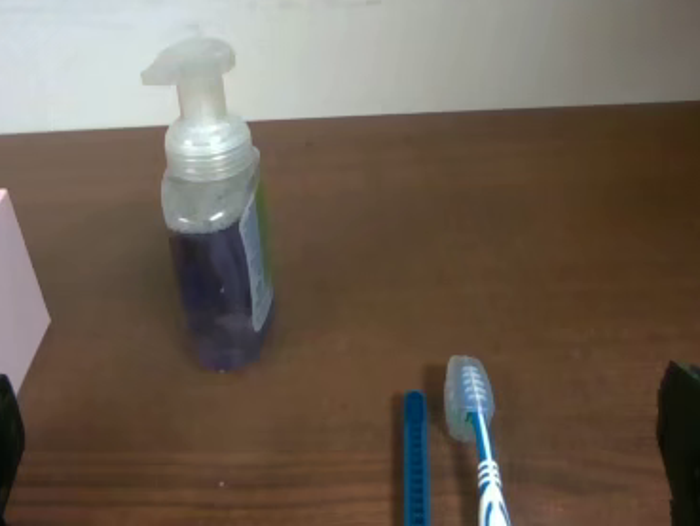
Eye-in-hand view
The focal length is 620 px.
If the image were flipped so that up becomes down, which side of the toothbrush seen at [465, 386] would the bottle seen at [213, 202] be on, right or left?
left

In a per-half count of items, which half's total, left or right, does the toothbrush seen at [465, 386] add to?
right

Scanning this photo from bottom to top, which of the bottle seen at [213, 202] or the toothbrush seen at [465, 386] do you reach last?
the bottle

